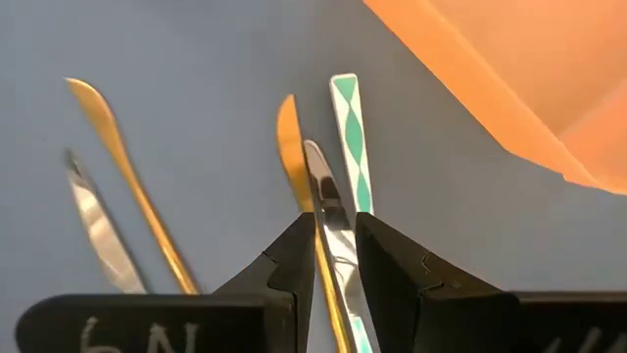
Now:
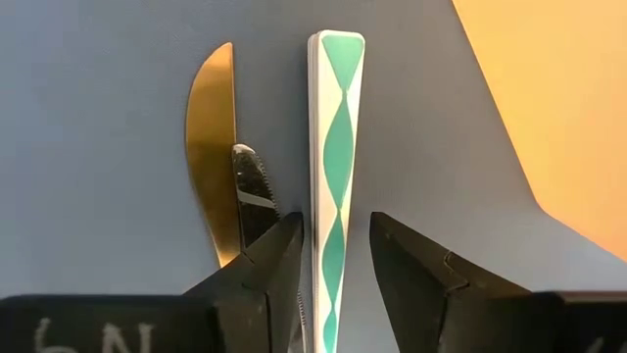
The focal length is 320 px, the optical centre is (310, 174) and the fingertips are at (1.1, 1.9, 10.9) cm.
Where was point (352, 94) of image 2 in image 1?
[354, 104]
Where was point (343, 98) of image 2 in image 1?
[349, 107]
